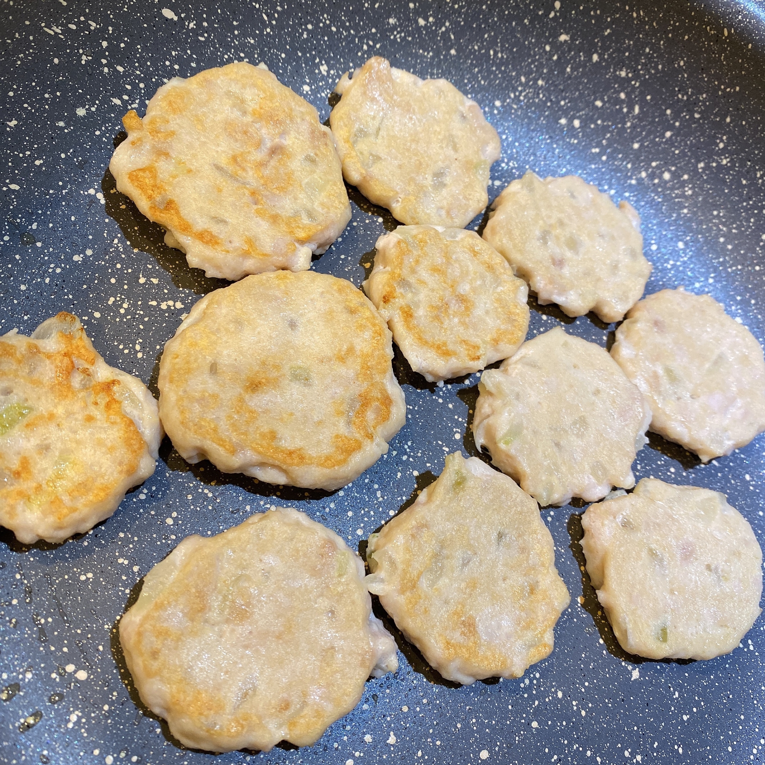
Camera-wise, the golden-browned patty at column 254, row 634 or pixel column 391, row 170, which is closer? the golden-browned patty at column 254, row 634
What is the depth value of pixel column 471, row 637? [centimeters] 26.9 cm
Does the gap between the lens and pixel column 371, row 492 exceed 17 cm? yes
